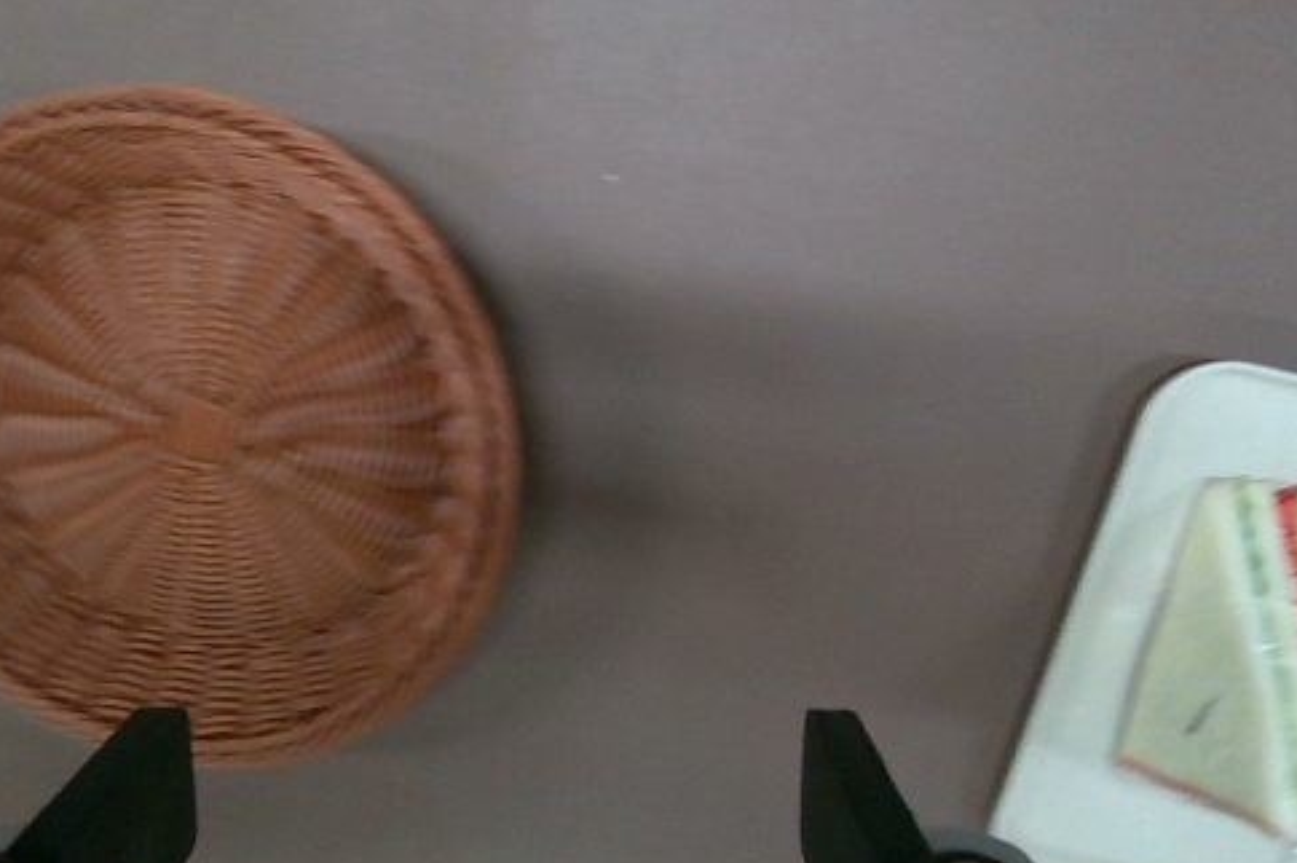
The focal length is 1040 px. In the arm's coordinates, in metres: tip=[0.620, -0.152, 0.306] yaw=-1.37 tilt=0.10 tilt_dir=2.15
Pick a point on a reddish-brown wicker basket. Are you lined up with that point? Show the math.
Reddish-brown wicker basket: pixel (180, 411)
Going straight down, the gripper lands at: (615, 371)
Offset right in the picture ~ -0.196 m
Offset up in the picture ~ -0.017 m
Picture right, in the arm's axes = (cos(yaw), sin(yaw)) = (cos(-1.37), sin(-1.37)) = (0.199, -0.980)
Picture up, in the arm's axes = (-sin(yaw), cos(yaw)) = (0.980, 0.199)
Move = offset right * picture right + offset up * picture up = -0.196 * (0.199, -0.980) + (-0.017) * (0.980, 0.199) = (-0.056, 0.189) m
Goal = tip + move = (0.620, -0.152) + (-0.056, 0.189) = (0.564, 0.037) m
Length of the move = sqrt((-0.056)**2 + 0.189**2) = 0.197 m
Lined up (within 0.02 m)? 0.197 >= 0.02, so no
